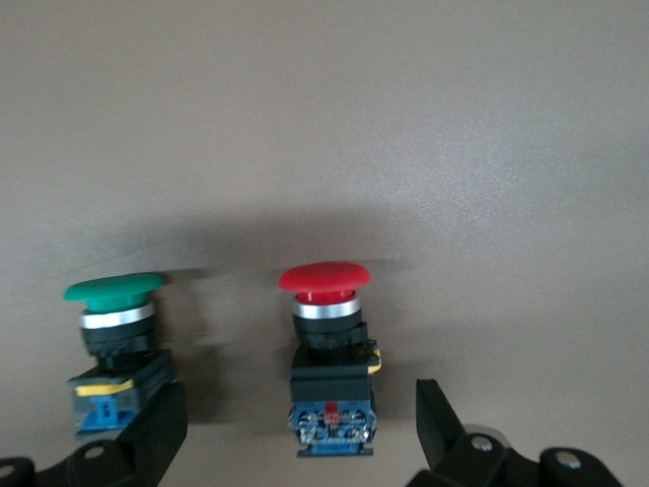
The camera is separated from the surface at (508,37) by 7.3 in.
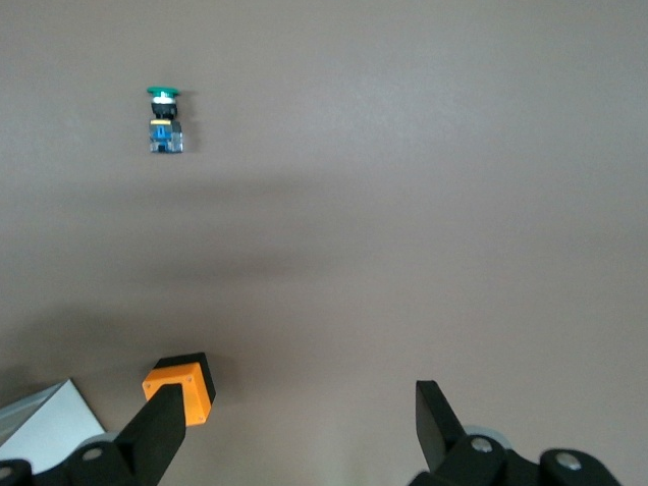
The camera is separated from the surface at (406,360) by 24.1 in.
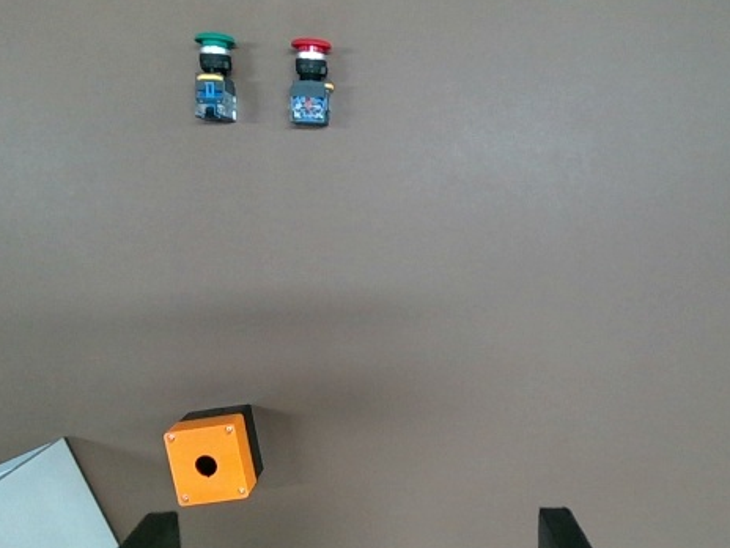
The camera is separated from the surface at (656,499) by 25.0 in.
